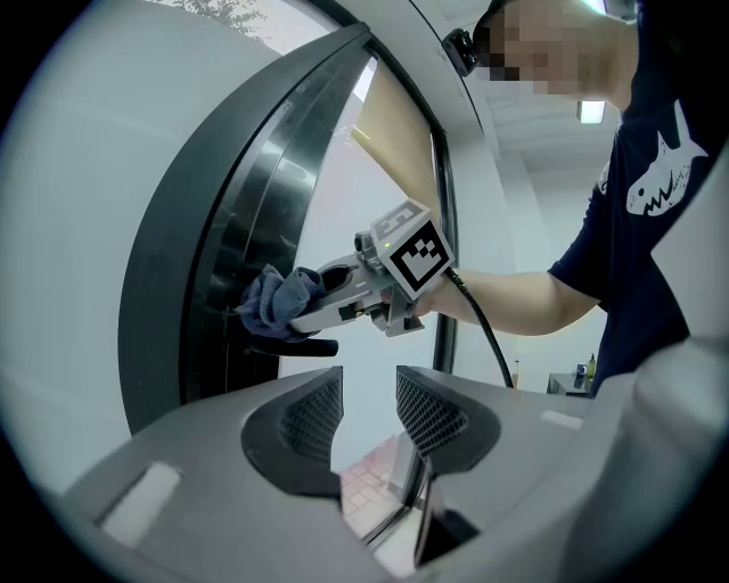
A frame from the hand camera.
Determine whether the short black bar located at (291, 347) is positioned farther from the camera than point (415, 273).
yes
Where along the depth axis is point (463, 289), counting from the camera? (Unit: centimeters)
19.3 cm.
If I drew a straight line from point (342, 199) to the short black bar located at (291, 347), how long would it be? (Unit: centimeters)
Estimated: 29.6 cm.
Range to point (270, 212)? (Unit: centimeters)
I'd estimate 21.0 cm.
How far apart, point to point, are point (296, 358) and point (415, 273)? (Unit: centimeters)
It's about 22.4 cm.
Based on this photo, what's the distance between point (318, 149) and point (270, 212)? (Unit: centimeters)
It comes to 17.3 cm.
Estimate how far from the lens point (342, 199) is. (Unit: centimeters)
About 33.3 cm from the camera.
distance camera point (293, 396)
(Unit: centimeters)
I'd say 7.1 cm.
